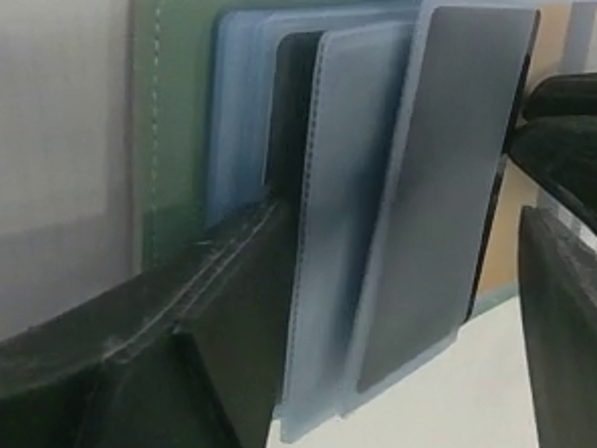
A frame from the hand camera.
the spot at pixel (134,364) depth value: 3.1 in.
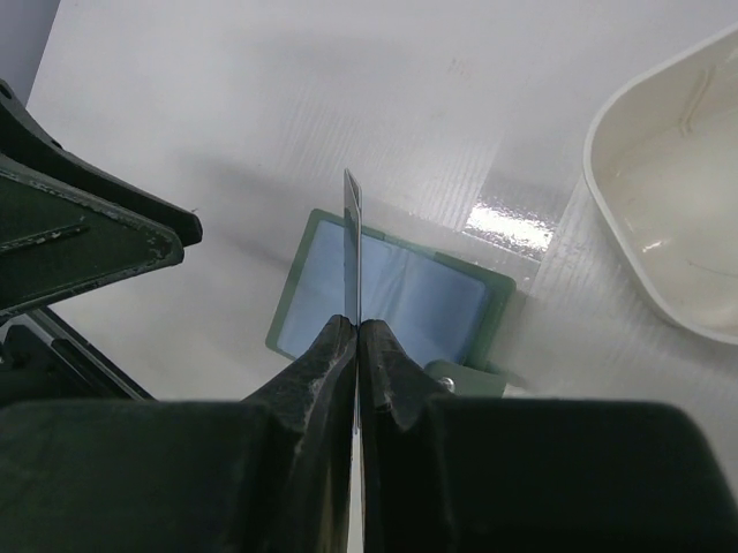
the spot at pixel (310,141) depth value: 12.7 in.
